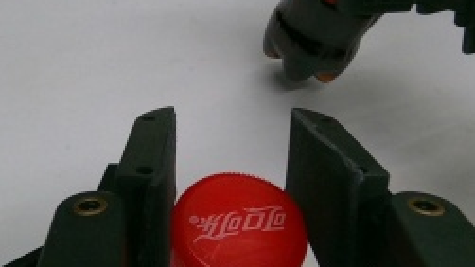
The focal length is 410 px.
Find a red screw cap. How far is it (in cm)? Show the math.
Position in the image: (239, 243)
Edge pixels: (173, 244), (307, 244)
Apparent size = 307 - 173 = 134 px
Physical size ≈ 3.0 cm
Distance = focal length × physical size / apparent size = 410 × 3.0 / 134 = 9.2 cm
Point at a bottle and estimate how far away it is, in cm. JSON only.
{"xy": [318, 2], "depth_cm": 23.9}
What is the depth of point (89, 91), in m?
0.267
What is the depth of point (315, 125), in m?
0.097
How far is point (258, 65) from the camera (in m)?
0.321
